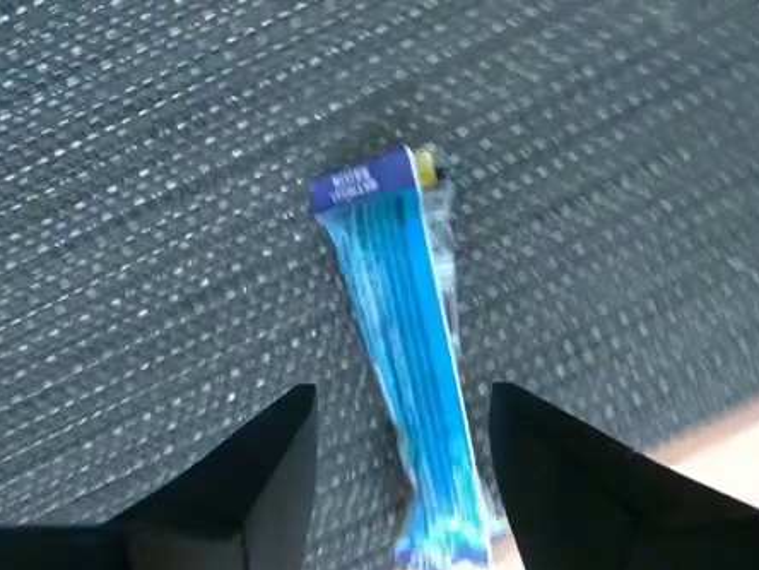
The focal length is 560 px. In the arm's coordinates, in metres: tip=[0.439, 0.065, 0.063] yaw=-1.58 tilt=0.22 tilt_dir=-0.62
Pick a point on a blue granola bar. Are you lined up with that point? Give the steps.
Blue granola bar: pixel (404, 358)
Going straight down, the gripper lands at: (361, 338)
Error right in the image ≈ 0.011 m
Error up in the image ≈ -0.004 m
Image right, in the arm's axes = (cos(yaw), sin(yaw)) = (cos(-1.58), sin(-1.58)) = (-0.009, -1.000)
Image up, in the arm's axes = (-sin(yaw), cos(yaw)) = (1.000, -0.009)
Move = error right · image right + error up · image up = 0.011 · (-0.009, -1.000) + (-0.004) · (1.000, -0.009) = (-0.004, -0.011) m
Goal = tip + move = (0.439, 0.065) + (-0.004, -0.011) = (0.435, 0.054) m
Distance to move = √((-0.004)² + (-0.011)²) = 0.012 m
Lined up (within 0.02 m)? 0.012 < 0.02, so yes
